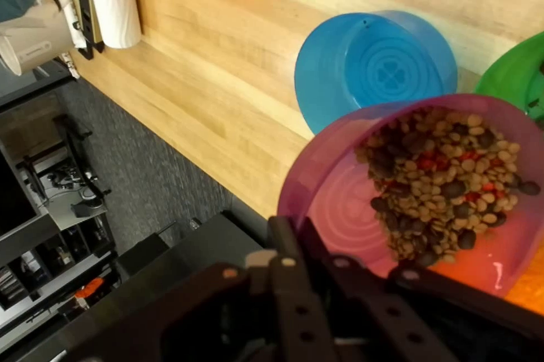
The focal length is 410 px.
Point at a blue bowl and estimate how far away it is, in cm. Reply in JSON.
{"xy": [368, 71], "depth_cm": 33.0}
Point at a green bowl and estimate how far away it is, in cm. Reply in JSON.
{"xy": [504, 77], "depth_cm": 23.7}
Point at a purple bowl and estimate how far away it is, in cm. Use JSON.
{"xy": [344, 205], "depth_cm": 20.5}
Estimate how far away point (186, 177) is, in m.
3.051
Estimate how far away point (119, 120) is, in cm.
344.1
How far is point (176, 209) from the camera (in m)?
3.548
